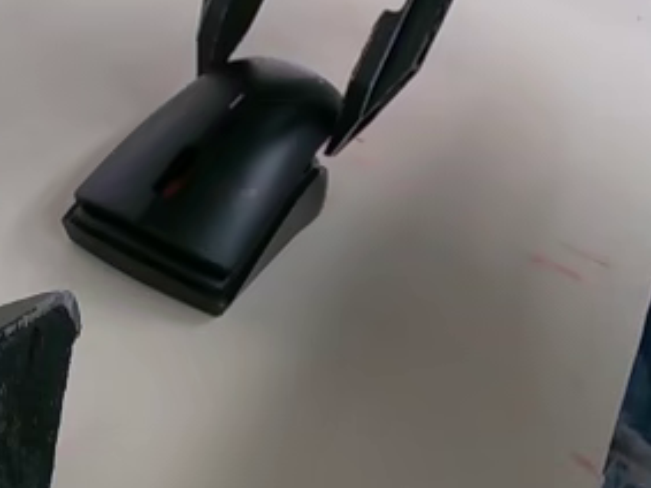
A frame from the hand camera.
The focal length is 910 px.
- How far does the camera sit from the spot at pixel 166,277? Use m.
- 0.255 meters.
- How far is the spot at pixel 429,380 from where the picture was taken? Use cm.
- 26.7 centimeters.
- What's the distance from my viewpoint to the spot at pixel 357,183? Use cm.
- 34.2 centimeters.
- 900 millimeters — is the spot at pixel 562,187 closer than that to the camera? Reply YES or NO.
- YES.
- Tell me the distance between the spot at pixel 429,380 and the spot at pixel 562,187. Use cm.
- 16.0 centimeters.
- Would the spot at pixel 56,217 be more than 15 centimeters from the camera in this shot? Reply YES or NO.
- YES.
